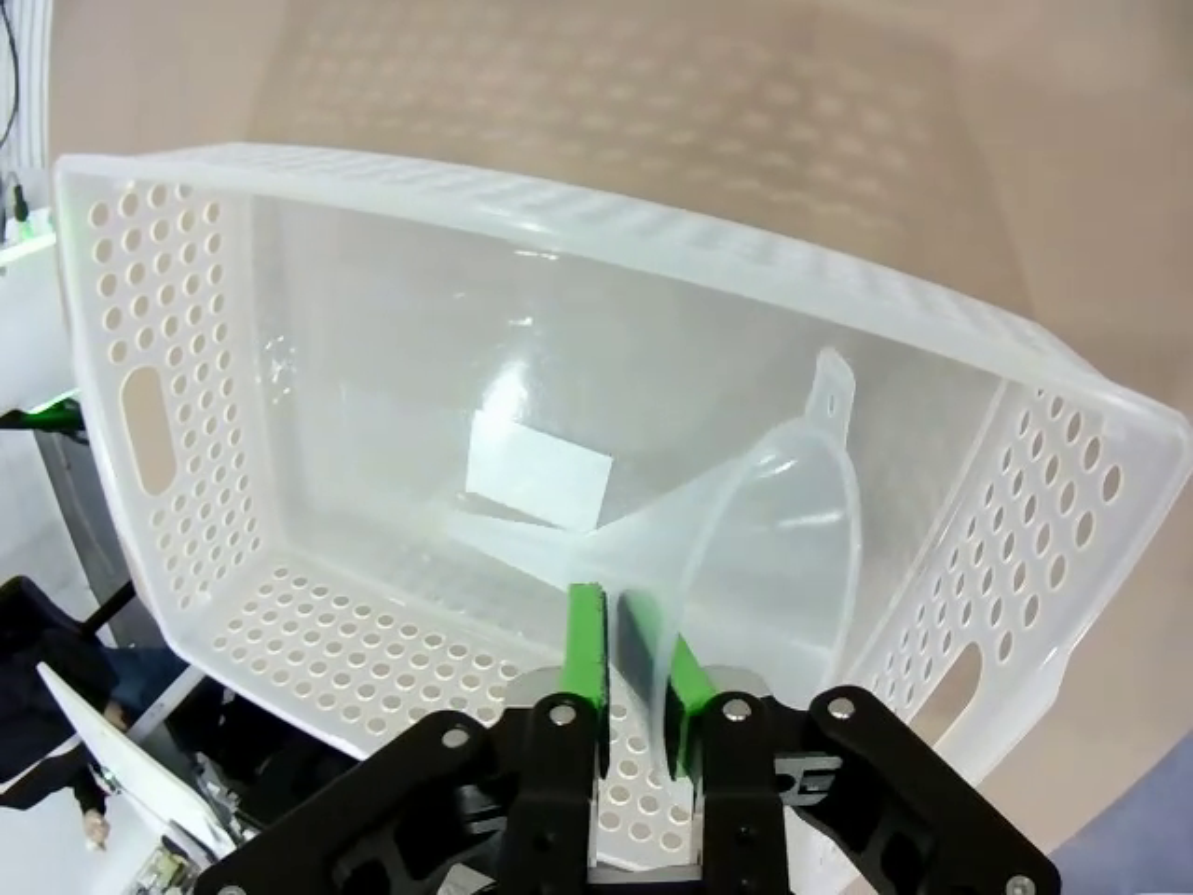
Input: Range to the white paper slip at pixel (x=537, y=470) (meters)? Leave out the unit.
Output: 0.232
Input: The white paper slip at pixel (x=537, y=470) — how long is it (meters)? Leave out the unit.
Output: 0.051
